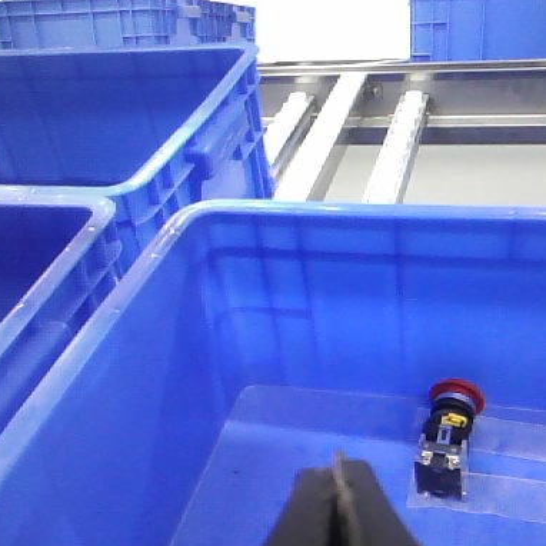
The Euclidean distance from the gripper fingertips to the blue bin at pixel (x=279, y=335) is 40 cm.
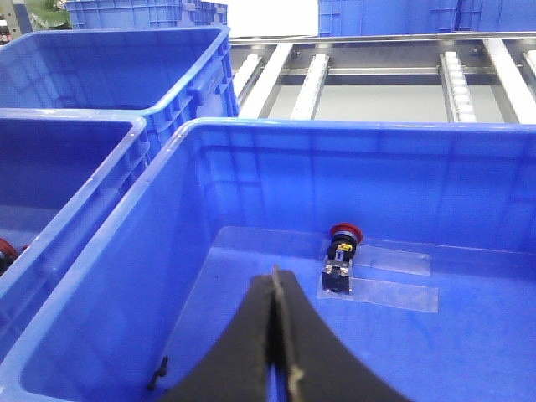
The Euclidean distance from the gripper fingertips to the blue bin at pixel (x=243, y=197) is 40 cm.
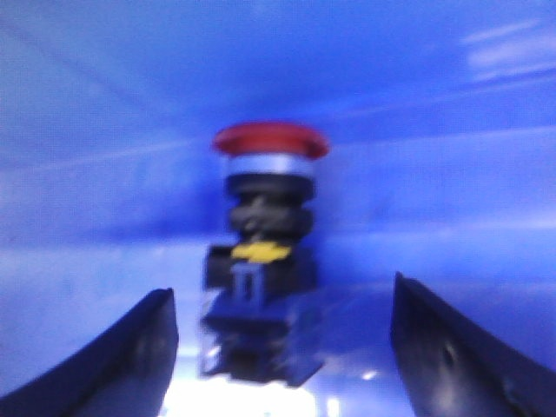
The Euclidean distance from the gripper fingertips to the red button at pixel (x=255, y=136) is 5 cm.
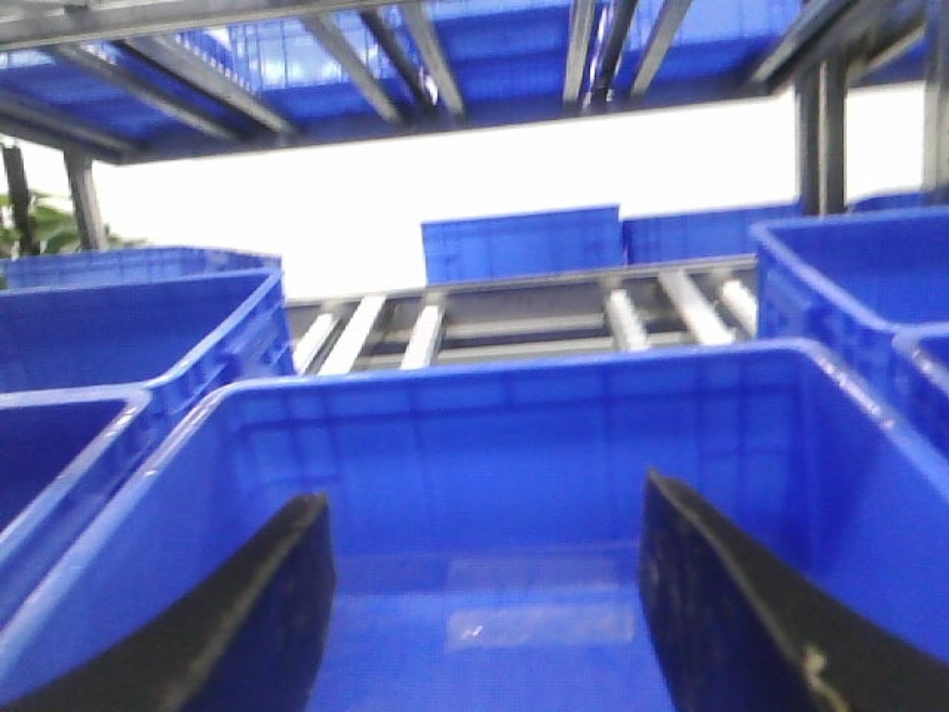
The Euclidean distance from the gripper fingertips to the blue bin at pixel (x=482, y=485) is 44 cm.
